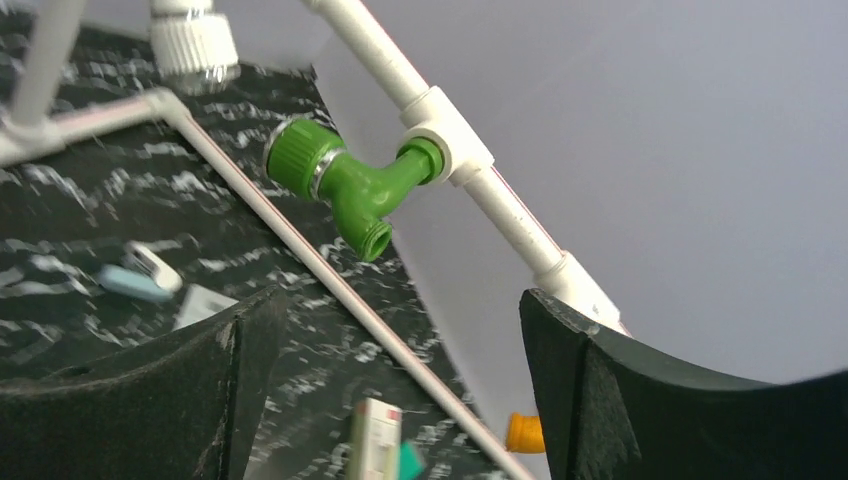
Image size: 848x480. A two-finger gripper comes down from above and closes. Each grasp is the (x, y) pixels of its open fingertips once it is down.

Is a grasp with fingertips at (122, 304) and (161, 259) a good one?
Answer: Yes

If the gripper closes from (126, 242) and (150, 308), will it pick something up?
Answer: Yes

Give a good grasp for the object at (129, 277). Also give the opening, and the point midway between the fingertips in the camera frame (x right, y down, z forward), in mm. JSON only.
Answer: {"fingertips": [[108, 305], [163, 256]], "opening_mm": 82, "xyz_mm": [-313, 38, 468]}

